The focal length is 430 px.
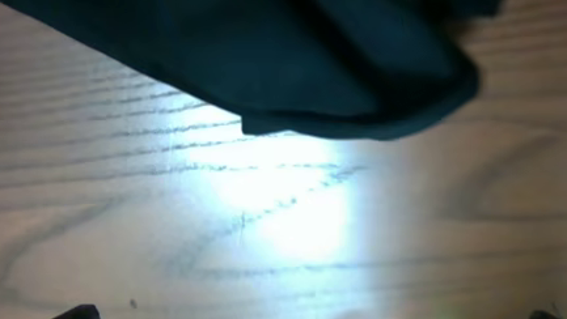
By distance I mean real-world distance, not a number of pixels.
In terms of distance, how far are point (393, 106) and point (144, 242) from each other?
133 mm

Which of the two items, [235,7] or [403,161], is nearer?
[235,7]

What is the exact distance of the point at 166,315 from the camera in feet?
0.77

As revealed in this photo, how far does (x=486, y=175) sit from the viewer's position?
18.8 centimetres

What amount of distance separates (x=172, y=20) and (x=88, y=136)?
63mm

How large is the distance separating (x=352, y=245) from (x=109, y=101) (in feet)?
0.42

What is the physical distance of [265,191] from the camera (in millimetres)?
192

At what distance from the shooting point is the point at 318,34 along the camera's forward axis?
0.15 meters

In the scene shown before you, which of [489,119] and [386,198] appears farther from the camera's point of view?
[386,198]

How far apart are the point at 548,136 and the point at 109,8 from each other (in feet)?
0.59

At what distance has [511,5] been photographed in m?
0.15

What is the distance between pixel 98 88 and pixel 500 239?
198mm

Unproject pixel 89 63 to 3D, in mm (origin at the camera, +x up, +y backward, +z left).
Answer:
(35, -161, 70)

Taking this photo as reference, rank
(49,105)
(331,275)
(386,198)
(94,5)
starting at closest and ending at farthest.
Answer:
1. (94,5)
2. (49,105)
3. (386,198)
4. (331,275)

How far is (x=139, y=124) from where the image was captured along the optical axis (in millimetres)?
174

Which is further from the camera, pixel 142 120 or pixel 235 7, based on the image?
pixel 142 120

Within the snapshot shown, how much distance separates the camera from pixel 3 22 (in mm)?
154

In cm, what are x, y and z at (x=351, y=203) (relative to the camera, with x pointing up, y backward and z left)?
(-2.1, -19.6, -3.2)

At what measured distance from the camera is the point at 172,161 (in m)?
0.18

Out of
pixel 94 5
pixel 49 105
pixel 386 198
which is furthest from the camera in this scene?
pixel 386 198

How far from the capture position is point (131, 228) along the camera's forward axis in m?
0.20

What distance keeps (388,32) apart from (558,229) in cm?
14.2

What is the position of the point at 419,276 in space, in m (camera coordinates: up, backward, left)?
(-0.063, -0.222, -0.074)
